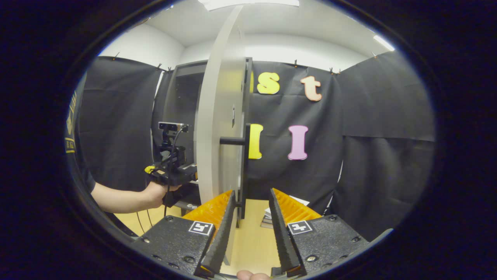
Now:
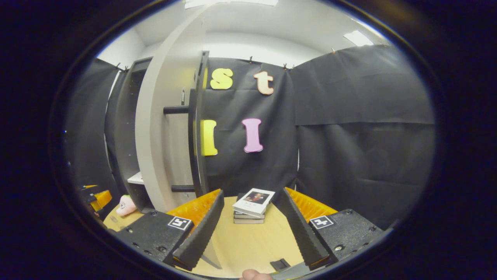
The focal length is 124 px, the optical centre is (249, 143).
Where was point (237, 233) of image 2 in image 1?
[260, 237]
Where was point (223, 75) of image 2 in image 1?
[270, 79]
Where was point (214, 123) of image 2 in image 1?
[261, 127]
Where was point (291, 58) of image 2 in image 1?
[337, 61]
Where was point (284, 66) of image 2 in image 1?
[330, 70]
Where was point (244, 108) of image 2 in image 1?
[291, 114]
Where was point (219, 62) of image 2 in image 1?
[264, 65]
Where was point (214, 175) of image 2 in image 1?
[255, 178]
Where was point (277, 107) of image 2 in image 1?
[324, 115]
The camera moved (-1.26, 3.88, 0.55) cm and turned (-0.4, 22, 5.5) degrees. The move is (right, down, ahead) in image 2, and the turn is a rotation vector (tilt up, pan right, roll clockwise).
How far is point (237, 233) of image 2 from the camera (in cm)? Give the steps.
Same point in image 1: (260, 237)
Lens distortion: too large to triangulate
Depth by eye ~ 44.5 cm
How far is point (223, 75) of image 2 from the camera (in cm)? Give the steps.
Same point in image 1: (270, 79)
Lens distortion: too large to triangulate
Depth by eye ~ 86.1 cm
